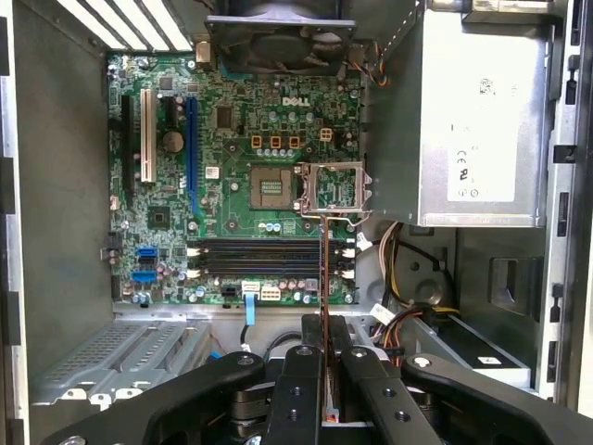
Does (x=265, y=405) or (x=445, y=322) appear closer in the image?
(x=265, y=405)

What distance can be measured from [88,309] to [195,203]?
0.14 meters

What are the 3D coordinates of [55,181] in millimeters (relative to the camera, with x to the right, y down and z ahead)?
(-186, -35, 279)

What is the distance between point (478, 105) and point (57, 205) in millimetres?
309

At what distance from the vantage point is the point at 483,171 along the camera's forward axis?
0.23 m

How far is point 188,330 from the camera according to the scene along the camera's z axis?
1.177ft

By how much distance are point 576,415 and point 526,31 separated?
0.23 metres

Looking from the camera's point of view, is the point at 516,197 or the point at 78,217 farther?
the point at 78,217

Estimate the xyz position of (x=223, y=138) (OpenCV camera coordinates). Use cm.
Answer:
(-7.2, -8.6, 35.7)

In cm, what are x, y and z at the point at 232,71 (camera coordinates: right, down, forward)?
(-5.4, -12.8, 30.1)

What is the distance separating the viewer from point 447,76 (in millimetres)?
220

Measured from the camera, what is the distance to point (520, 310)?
0.769 ft

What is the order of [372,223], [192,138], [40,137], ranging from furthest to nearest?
1. [372,223]
2. [192,138]
3. [40,137]

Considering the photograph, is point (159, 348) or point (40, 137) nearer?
point (40, 137)

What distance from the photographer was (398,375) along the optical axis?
0.334ft

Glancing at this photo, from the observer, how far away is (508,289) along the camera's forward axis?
233 mm

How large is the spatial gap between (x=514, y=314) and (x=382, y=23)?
22.8 centimetres

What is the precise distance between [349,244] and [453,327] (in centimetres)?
11.6

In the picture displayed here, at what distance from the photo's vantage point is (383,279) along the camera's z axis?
38.3cm

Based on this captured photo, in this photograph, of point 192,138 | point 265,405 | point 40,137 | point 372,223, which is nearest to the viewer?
point 265,405

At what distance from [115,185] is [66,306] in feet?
0.40

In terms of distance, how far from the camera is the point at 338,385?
11.6cm

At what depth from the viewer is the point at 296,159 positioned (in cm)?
36.0
